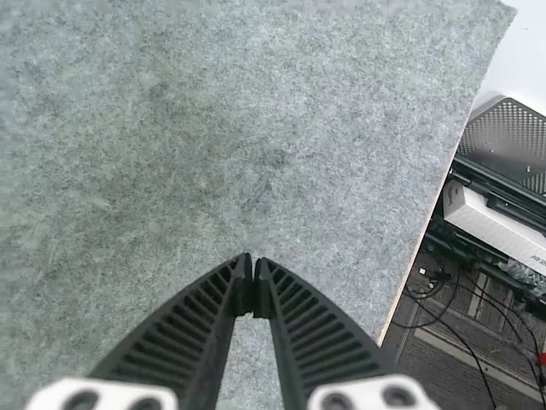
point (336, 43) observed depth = 10 in
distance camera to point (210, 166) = 9 in
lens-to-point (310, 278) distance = 9 in
